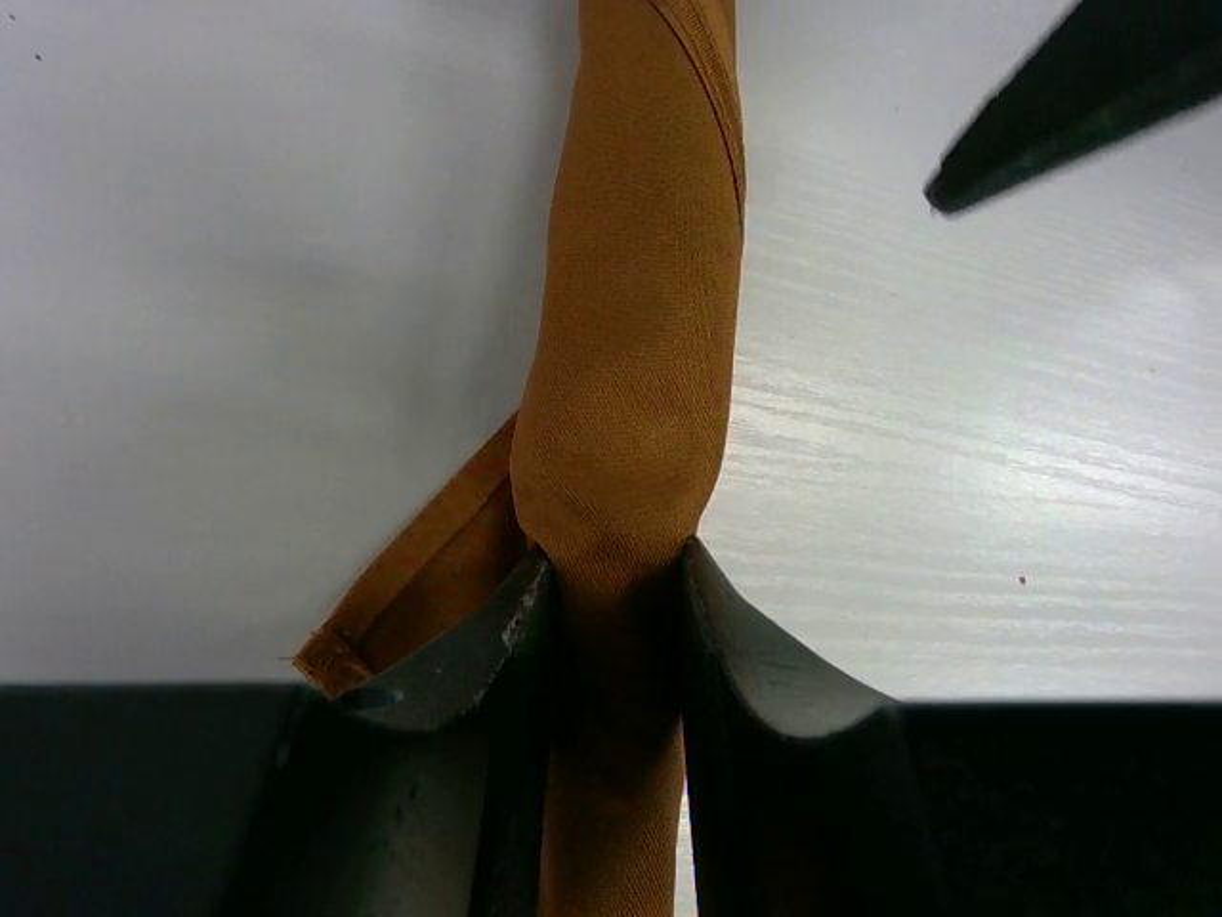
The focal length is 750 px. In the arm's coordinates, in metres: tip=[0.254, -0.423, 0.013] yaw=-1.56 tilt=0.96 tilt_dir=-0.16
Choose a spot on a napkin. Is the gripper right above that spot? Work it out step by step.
Napkin: pixel (600, 476)
Spot straight below the gripper: (613, 555)
Offset right in the picture ~ -0.008 m
Offset up in the picture ~ 0.014 m
Picture right, in the arm's axes = (cos(yaw), sin(yaw)) = (cos(-1.56), sin(-1.56)) = (0.011, -1.000)
Picture up, in the arm's axes = (-sin(yaw), cos(yaw)) = (1.000, 0.011)
Move = offset right * picture right + offset up * picture up = -0.008 * (0.011, -1.000) + 0.014 * (1.000, 0.011) = (0.014, 0.008) m
New position = tip + move = (0.254, -0.423) + (0.014, 0.008) = (0.268, -0.415) m
Length of the move = sqrt(0.014**2 + 0.008**2) = 0.016 m
Lined up (within 0.02 m)? 0.016 < 0.02, so yes
